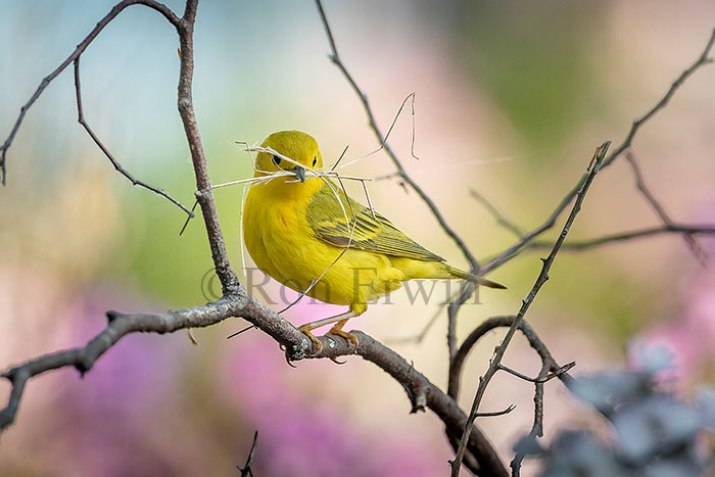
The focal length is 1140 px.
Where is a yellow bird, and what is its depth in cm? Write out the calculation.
Pixel: (325, 235)
Endpoints: (255, 176), (503, 286)
Apparent span = sqrt((503 - 255)**2 + (286 - 176)**2) = 271 px
Physical span ~ 10.0 cm
Distance = focal length * physical span / apparent span = 1140 * 10.0 / 271 = 42.1 cm
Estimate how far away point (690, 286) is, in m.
0.545
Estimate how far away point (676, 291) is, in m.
0.548
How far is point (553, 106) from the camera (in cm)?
62.2
